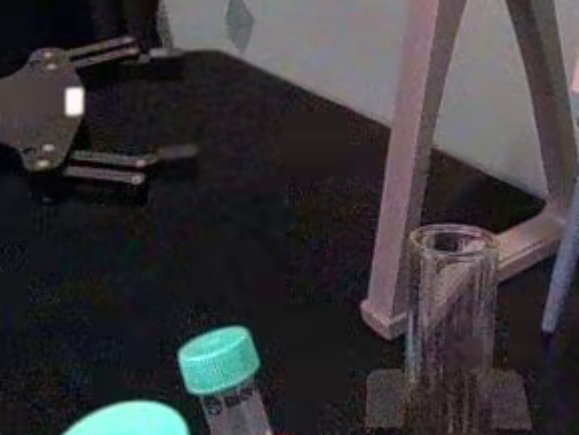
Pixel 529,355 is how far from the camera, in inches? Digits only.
15.8
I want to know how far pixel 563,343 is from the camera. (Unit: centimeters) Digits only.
40.5
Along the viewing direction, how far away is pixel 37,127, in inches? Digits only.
15.6
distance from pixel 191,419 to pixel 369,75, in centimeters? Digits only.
38.4
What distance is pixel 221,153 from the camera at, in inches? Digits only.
26.8
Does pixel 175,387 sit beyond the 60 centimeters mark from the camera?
nope
